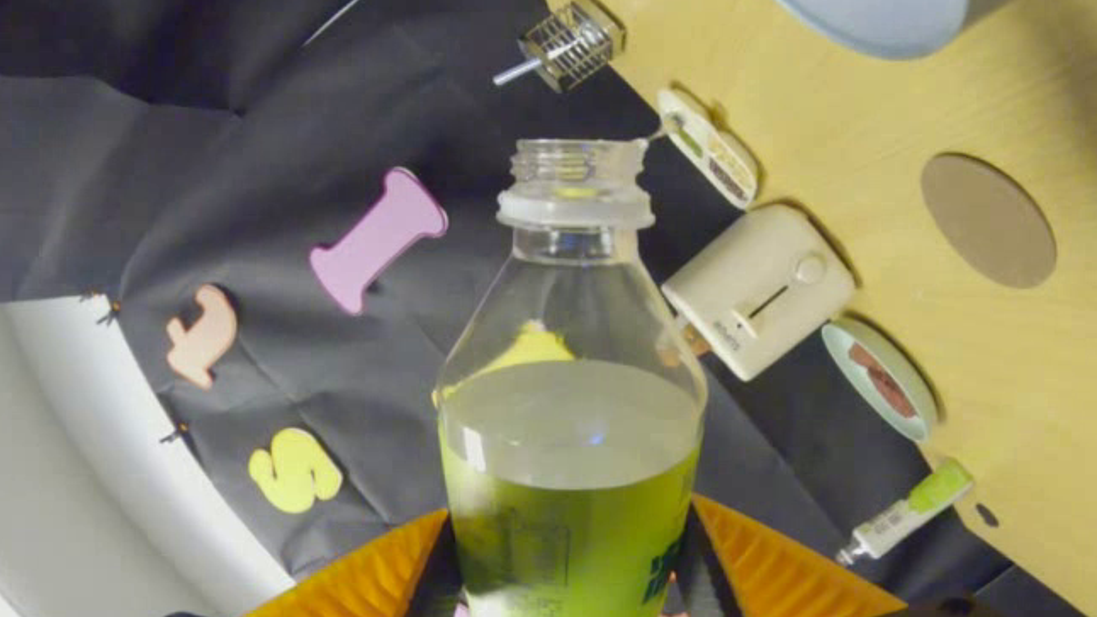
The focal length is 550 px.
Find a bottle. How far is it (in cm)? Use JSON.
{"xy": [574, 383], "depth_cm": 10.5}
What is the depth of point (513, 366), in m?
0.108
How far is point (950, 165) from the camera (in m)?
0.239
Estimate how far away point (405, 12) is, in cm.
87.2
